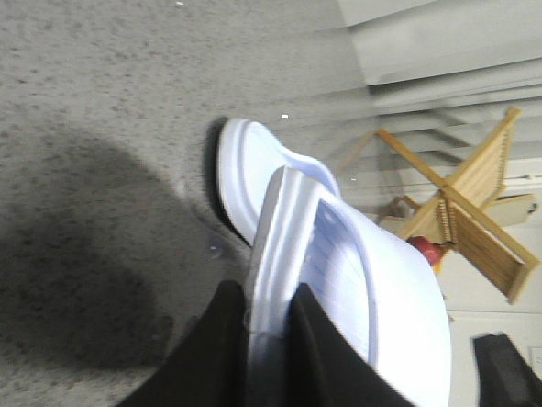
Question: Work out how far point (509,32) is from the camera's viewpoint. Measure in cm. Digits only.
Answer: 74.7

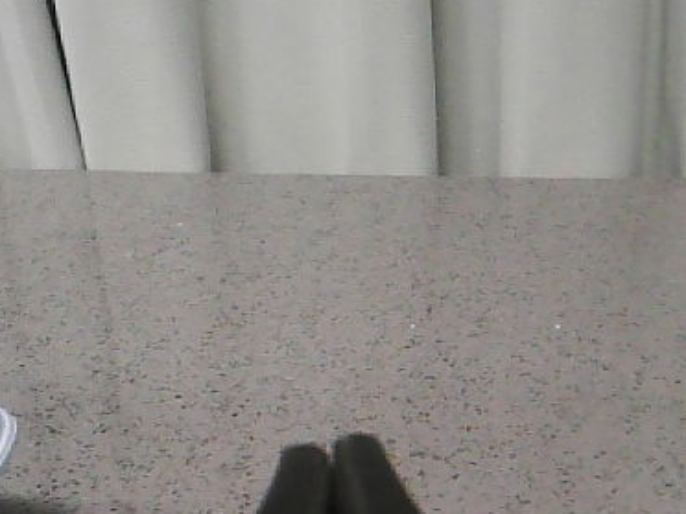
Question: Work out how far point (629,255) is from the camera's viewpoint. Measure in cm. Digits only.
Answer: 52.0

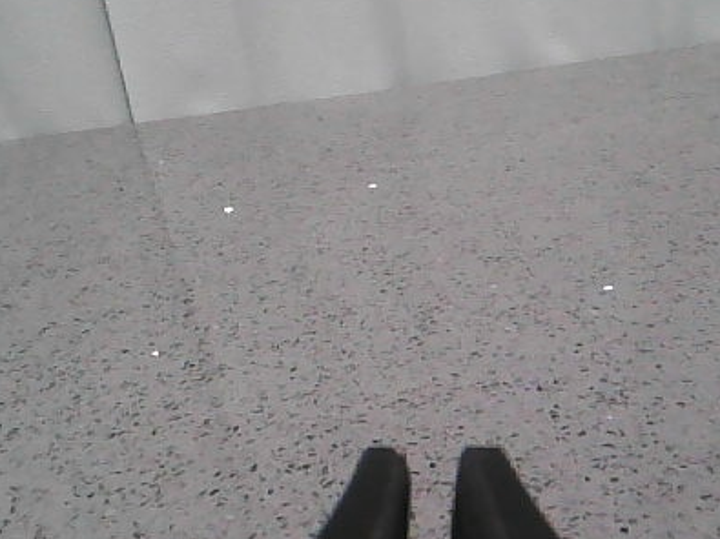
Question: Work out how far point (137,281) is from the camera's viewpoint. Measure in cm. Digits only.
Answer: 39.1

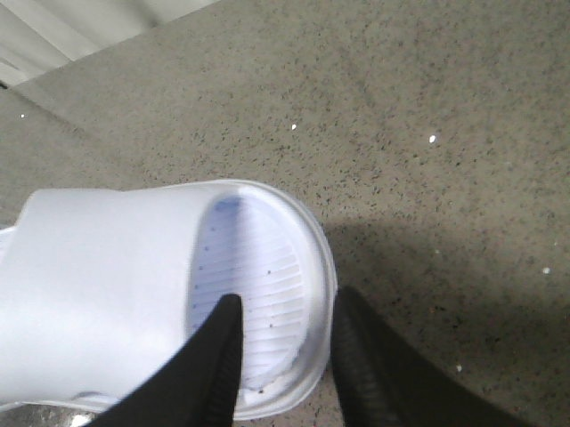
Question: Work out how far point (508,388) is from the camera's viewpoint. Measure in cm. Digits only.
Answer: 22.6

